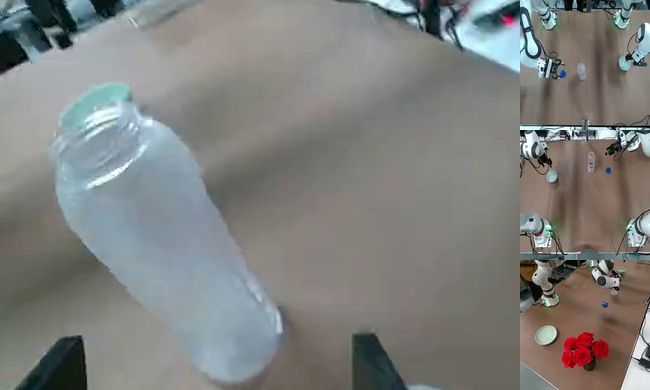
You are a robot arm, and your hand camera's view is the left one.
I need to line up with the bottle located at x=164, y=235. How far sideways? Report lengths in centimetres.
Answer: left 4.2 cm
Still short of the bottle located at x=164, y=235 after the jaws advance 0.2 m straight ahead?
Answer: nope
